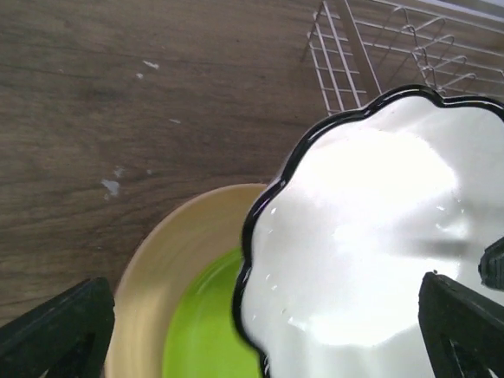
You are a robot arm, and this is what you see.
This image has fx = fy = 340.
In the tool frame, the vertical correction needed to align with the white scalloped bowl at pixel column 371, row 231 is 2.3cm down.
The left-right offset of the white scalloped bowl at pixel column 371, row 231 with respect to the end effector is 5.2cm right.
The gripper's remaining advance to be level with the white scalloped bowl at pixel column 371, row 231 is 6.5cm.
